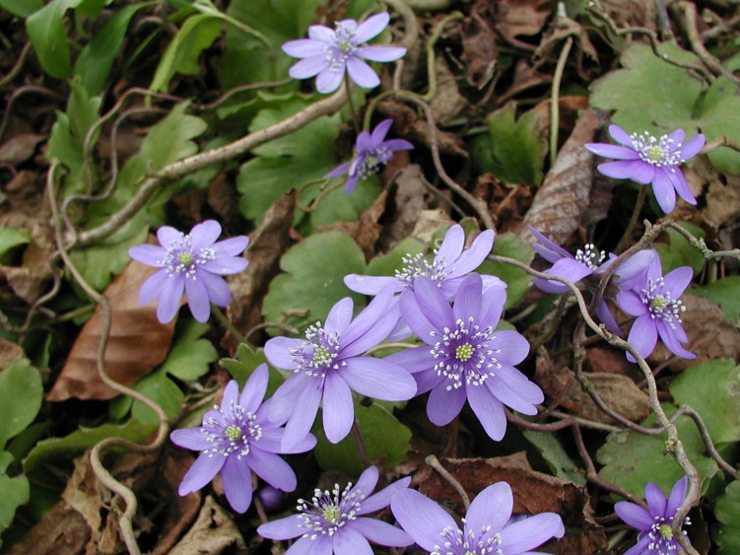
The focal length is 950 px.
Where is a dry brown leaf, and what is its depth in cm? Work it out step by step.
Location: (122, 343)
Edge pixels: (59, 401), (150, 269)
Size in pixels = sqrt((150 - 59)^2 + (401 - 269)^2) = 160 px
True size ≈ 3.5 cm
Distance = focal length * true size / size in pixels = 950 * 3.5 / 160 = 20.8 cm
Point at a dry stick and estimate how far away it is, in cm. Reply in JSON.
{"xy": [102, 445], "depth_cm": 18.8}
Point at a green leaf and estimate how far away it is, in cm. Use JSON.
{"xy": [687, 104], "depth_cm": 21.3}
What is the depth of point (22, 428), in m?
0.197
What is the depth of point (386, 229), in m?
0.214
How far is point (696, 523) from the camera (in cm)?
17.0
